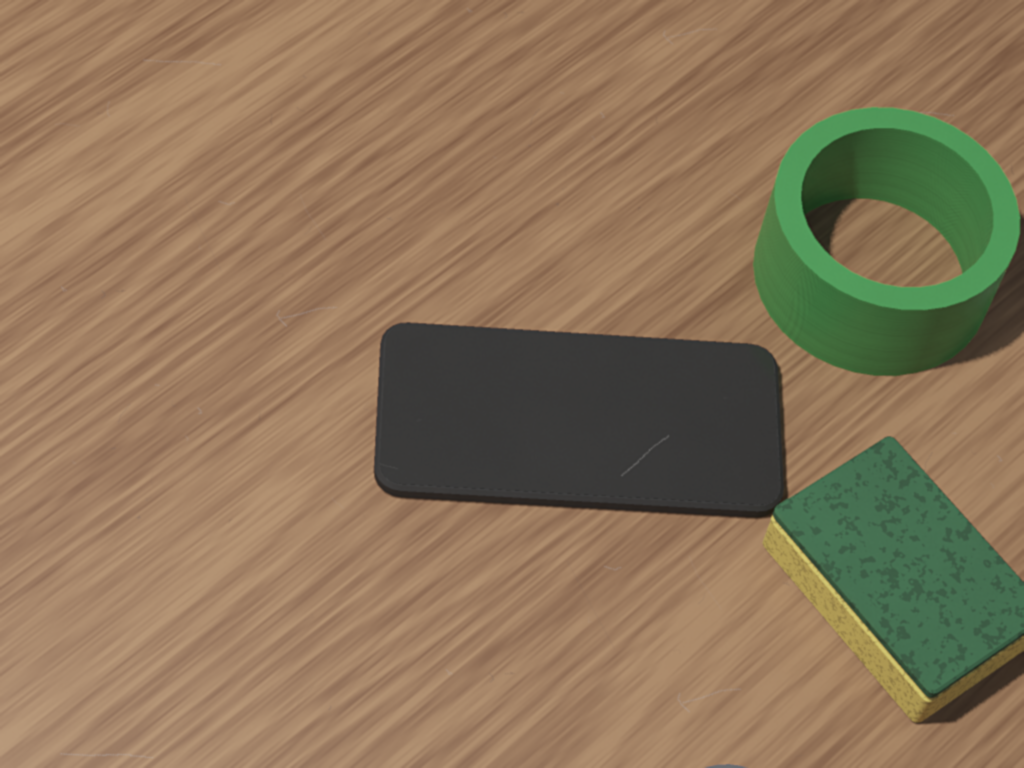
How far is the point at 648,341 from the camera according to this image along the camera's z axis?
0.973 metres

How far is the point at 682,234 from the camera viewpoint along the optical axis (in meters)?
1.012

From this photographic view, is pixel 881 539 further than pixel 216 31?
No

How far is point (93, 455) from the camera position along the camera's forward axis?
0.934m

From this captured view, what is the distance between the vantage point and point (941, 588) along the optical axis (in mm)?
905

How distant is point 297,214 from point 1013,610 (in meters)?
0.321

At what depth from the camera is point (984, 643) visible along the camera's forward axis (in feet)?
2.934

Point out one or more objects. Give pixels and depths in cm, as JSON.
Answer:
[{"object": "phone", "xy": [578, 420], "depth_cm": 95.2}]

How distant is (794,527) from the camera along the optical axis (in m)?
0.912

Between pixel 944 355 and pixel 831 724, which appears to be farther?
pixel 944 355

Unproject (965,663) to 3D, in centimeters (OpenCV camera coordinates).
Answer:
(16.2, 10.0, 88.9)

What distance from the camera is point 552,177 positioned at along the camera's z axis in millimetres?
1021

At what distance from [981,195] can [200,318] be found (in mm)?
310

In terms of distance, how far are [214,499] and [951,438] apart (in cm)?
28.6

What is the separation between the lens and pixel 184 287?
3.204ft

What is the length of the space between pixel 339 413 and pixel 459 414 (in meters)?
0.046

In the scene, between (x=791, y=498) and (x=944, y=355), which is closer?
(x=791, y=498)

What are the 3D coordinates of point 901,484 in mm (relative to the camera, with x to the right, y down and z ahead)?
(145, 37, 926)
